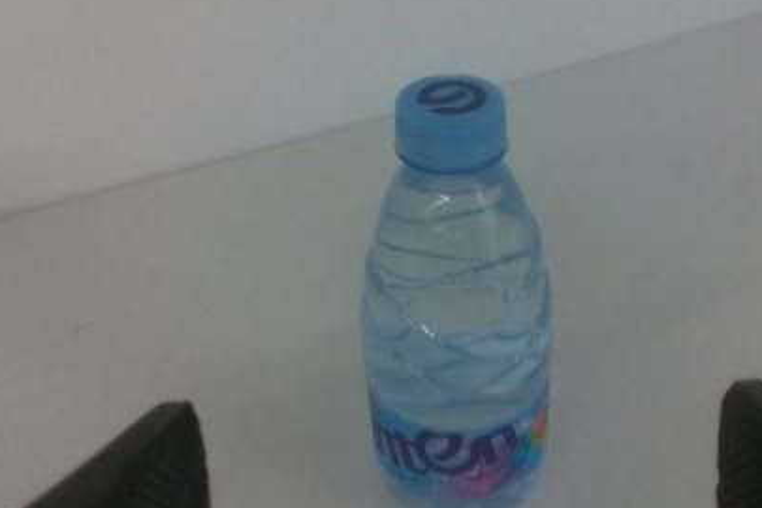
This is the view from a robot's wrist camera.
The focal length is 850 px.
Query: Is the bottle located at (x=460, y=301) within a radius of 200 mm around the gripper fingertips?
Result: yes
